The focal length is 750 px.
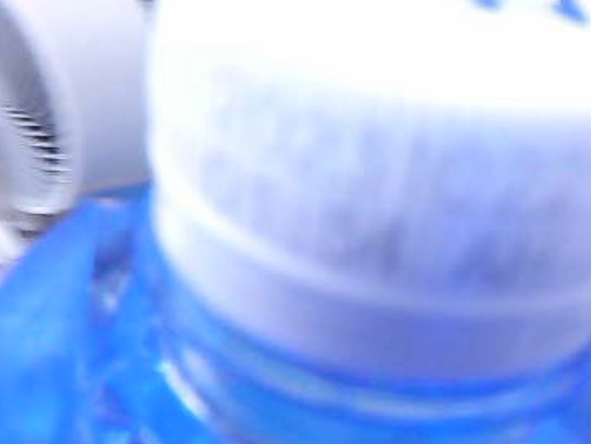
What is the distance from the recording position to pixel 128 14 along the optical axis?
1.859ft

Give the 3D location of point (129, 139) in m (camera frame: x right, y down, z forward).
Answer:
(-0.123, -0.061, 0.578)

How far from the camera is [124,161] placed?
0.583 m

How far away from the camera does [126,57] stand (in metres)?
0.563

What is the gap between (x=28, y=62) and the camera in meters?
0.588

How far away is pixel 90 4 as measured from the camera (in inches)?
22.01

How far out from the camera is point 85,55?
21.62 inches

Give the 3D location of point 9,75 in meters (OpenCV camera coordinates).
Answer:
(-0.219, -0.112, 0.606)

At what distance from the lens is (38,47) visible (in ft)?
1.762

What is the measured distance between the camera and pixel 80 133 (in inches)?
21.76

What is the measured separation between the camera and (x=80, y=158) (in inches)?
22.10
